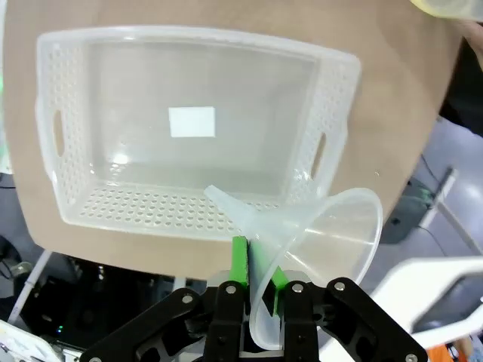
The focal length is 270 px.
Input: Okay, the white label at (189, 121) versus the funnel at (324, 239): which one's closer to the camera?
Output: funnel
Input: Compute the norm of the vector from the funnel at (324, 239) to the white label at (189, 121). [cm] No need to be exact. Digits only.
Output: 21
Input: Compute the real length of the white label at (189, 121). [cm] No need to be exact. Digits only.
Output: 5
